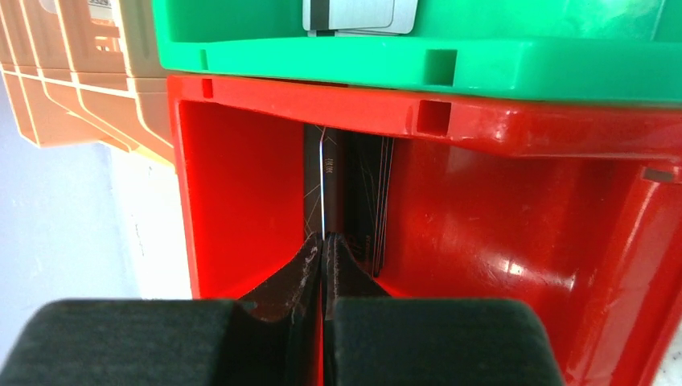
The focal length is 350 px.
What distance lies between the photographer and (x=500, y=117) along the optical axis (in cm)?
6.4

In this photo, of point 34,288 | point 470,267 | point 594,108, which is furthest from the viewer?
point 34,288

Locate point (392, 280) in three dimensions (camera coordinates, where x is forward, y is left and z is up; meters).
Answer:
(0.191, -0.026, -0.046)

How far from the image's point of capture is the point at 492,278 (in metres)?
0.153

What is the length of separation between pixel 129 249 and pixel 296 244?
408 mm

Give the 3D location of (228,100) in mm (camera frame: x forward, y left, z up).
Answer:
(117, 39, 33)

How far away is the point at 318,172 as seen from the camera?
0.645 ft

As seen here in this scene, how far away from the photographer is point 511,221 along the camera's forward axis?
0.467ft

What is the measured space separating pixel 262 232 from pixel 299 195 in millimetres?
31

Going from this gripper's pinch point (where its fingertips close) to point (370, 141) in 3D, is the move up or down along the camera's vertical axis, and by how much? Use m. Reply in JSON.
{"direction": "up", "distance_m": 0.046}

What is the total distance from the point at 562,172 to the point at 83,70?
239mm

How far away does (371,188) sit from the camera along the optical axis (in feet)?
0.588

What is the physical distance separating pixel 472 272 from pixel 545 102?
0.111m

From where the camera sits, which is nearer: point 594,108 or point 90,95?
point 594,108

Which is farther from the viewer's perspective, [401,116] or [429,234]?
[429,234]

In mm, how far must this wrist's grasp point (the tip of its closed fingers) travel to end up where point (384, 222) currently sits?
44

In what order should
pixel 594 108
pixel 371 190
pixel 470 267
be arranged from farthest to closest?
pixel 371 190 > pixel 470 267 > pixel 594 108

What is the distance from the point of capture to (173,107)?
0.146m

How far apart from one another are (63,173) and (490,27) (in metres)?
0.505

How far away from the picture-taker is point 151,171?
0.379 m

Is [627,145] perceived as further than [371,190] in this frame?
No

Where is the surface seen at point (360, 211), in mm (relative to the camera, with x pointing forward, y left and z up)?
(187, -9, -8)

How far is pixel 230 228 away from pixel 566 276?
0.151m

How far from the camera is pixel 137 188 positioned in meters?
0.423

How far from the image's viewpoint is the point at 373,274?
194 millimetres

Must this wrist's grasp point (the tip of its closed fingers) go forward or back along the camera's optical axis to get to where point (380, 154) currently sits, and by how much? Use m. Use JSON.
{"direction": "forward", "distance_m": 0.022}

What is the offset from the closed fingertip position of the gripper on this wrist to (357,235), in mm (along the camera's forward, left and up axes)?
(43, -14, -2)
